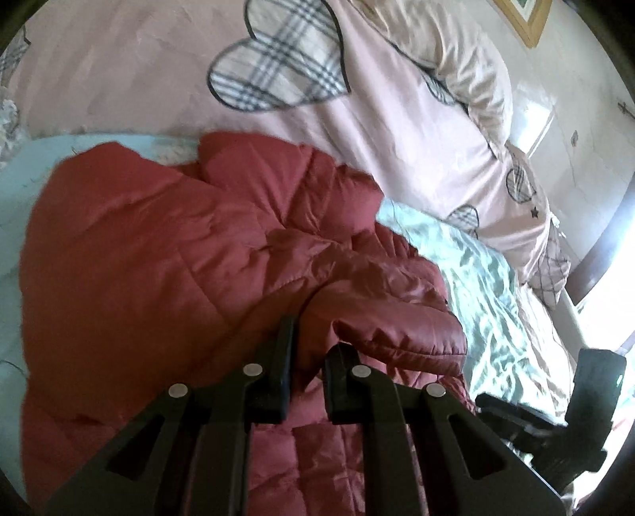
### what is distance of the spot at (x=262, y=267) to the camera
About 127 mm

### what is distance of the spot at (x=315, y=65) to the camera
About 248 mm

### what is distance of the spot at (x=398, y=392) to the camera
About 65 mm

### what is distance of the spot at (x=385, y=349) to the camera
About 103 mm

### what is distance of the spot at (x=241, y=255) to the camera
About 127 mm

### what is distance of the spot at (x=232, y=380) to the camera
About 70 mm

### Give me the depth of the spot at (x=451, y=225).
About 554 mm

